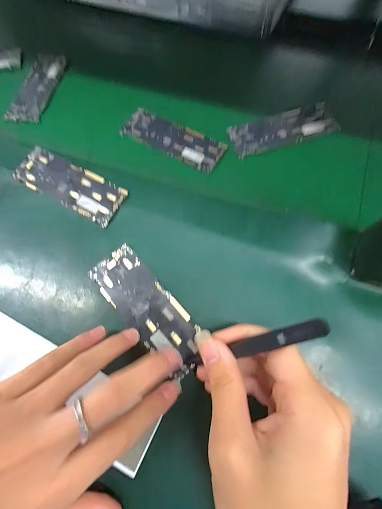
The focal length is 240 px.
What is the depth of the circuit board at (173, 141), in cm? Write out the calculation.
Opposite edges: (128, 119), (219, 160)
Physical size: about 11.8 cm
Size in the image = sqrt((219 - 128)^2 + (160 - 119)^2) = 100 px
Distance from the camera = focal length * physical size / size in the image = 240 * 11.8 / 100 = 28.3 cm
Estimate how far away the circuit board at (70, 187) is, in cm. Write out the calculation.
Opposite edges: (23, 160), (118, 210)
Physical size: about 11.4 cm
Size in the image = sqrt((118 - 23)^2 + (210 - 160)^2) = 107 px
Distance from the camera = focal length * physical size / size in the image = 240 * 11.4 / 107 = 25.6 cm
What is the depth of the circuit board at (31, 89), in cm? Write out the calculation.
Opposite edges: (54, 55), (19, 122)
Physical size: about 10.2 cm
Size in the image = sqrt((54 - 19)^2 + (122 - 55)^2) = 76 px
Distance from the camera = focal length * physical size / size in the image = 240 * 10.2 / 76 = 32.2 cm
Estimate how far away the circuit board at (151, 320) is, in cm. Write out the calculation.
Opposite edges: (104, 259), (197, 365)
Physical size: about 12.4 cm
Size in the image = sqrt((197 - 104)^2 + (365 - 259)^2) = 141 px
Distance from the camera = focal length * physical size / size in the image = 240 * 12.4 / 141 = 21.1 cm
